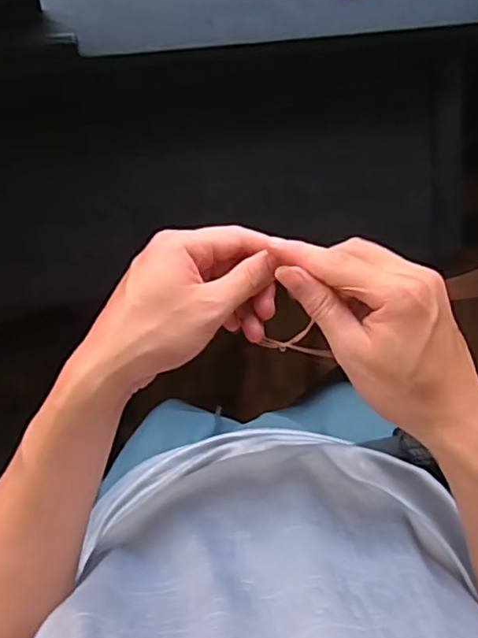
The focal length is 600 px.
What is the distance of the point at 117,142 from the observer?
2.165ft

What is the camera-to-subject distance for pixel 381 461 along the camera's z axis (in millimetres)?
476

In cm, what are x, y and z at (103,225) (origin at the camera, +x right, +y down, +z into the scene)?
(-15.0, -10.3, 68.1)

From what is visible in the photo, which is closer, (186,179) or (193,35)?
(193,35)

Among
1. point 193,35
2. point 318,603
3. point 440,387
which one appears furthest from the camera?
point 193,35

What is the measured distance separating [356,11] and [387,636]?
52.7 centimetres

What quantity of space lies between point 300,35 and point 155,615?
0.513 meters

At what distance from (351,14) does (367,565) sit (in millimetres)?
486

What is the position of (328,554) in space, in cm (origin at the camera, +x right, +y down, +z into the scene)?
(5.2, 13.5, 33.7)

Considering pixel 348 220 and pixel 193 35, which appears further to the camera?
pixel 348 220

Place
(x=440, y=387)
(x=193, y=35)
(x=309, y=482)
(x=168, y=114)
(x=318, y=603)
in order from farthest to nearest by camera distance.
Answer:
(x=168, y=114) > (x=193, y=35) > (x=309, y=482) > (x=440, y=387) > (x=318, y=603)

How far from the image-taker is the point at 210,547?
0.351 meters

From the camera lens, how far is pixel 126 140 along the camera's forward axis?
0.659 metres

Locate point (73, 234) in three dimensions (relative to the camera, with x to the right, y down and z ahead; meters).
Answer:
(-0.184, -0.094, 0.684)

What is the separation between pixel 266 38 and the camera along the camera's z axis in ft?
1.917

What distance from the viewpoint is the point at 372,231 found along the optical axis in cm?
65.2

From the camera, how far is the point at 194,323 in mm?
349

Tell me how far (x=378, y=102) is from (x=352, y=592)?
49.3cm

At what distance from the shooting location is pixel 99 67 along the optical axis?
63.6 centimetres

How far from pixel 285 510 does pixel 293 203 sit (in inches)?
14.64

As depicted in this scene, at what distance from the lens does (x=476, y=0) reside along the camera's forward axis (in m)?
0.566

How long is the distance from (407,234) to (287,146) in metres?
0.159

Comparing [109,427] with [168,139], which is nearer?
[109,427]
